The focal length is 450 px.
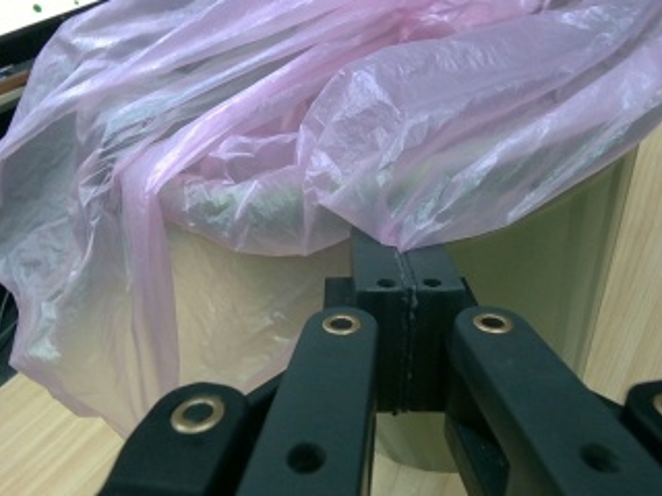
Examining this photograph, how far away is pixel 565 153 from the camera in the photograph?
0.098 metres

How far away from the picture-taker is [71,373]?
0.494ft

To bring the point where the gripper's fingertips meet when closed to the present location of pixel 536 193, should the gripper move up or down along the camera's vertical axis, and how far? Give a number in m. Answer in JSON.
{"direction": "up", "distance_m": 0.020}

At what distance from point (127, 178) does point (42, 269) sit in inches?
1.92

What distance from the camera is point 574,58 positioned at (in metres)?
0.110

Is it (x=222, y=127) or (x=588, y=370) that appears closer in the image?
(x=222, y=127)

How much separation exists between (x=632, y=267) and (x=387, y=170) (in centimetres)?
28.2

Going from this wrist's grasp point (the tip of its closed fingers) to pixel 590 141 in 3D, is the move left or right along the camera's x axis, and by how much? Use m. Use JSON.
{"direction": "right", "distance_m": 0.043}

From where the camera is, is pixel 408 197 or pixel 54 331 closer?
pixel 408 197

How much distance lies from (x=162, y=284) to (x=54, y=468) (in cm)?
28.1

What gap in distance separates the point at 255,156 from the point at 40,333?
89 millimetres

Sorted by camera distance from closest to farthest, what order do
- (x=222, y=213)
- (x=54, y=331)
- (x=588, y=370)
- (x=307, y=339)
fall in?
(x=307, y=339) → (x=222, y=213) → (x=54, y=331) → (x=588, y=370)

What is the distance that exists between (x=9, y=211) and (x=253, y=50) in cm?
10.1

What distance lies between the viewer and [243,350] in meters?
0.163

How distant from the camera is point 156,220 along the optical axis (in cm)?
12.3

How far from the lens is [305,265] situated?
14.0 cm

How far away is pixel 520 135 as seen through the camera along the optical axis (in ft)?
0.331

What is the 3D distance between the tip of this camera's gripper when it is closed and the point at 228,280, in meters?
0.058

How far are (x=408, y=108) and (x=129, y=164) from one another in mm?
83

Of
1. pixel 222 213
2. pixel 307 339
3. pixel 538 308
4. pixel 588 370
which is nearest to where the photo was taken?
pixel 307 339

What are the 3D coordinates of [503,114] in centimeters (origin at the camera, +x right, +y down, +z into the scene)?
(4.2, -3.2, 10.7)

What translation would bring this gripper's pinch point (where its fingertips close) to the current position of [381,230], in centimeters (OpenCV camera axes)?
(-0.3, -1.2, -0.7)

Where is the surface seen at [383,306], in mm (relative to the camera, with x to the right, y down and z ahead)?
(10, 11, 85)

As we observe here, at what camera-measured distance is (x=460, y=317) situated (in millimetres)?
78

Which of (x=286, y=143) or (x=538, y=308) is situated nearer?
(x=286, y=143)

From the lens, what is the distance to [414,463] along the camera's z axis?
0.799ft

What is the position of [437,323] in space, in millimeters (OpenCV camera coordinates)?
(21, 15, 86)
